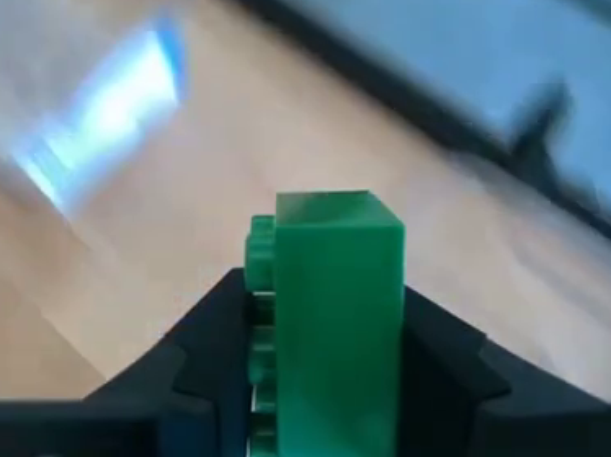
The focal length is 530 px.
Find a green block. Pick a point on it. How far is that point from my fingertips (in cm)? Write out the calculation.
Where the fingertips would meet: at (298, 306), depth ≈ 10.9 cm
Green block: at (335, 260), depth ≈ 7.5 cm
Ahead = object depth - fingertip depth = 7.5 - 10.9 = -3.4 cm
Right of the fingertips ≈ 0.2 cm
Down from the fingertips ≈ -1.2 cm
Total distance = sqrt(ahead^2 + right^2 + down^2) = sqrt((-3.4)^2 + 0.2^2 + (-1.2)^2) = 3.6 cm
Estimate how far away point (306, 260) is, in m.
0.075
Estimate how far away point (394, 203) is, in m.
0.296
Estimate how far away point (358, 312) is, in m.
0.075
